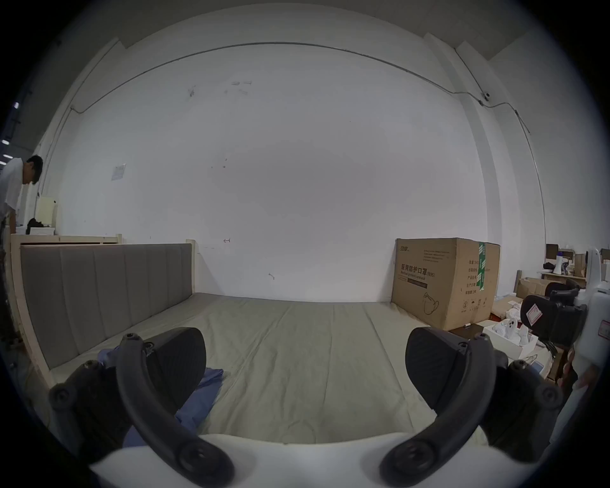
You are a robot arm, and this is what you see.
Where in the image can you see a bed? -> (297, 345)
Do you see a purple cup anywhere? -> no
